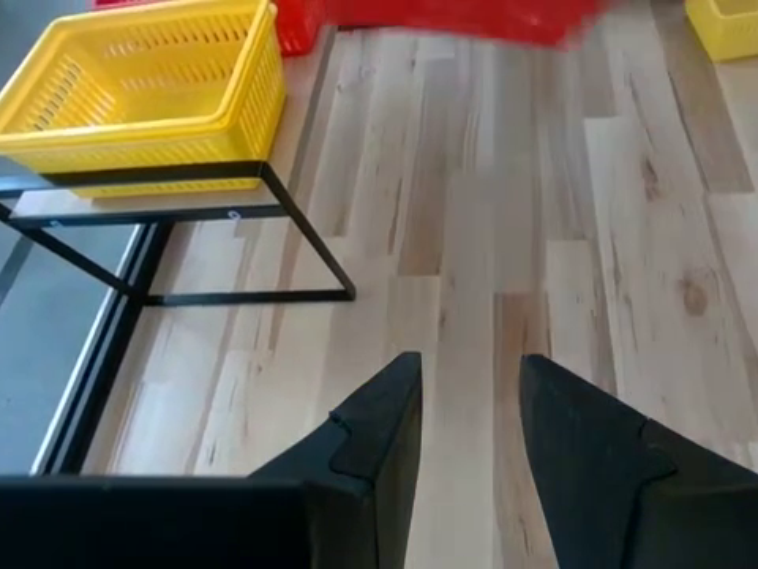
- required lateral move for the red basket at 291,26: Left
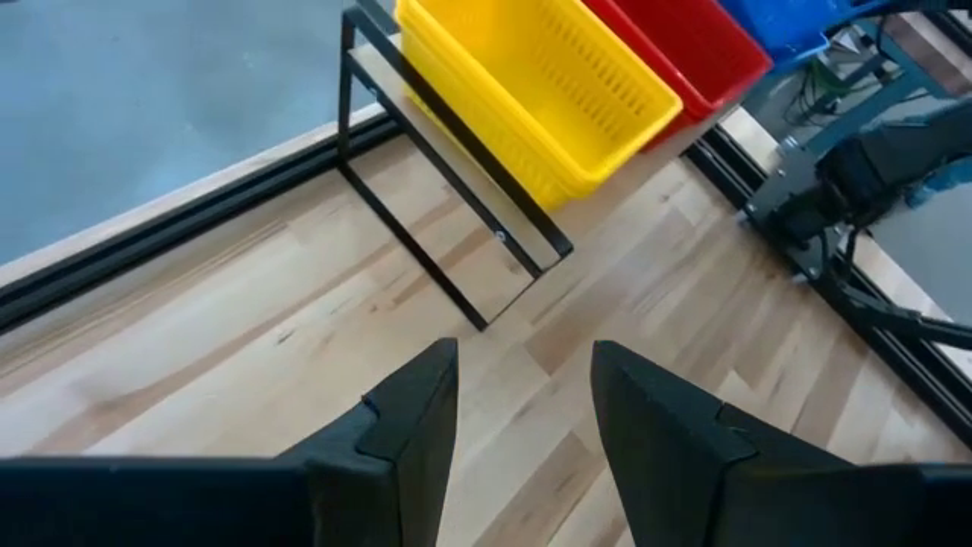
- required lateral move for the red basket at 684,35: Right
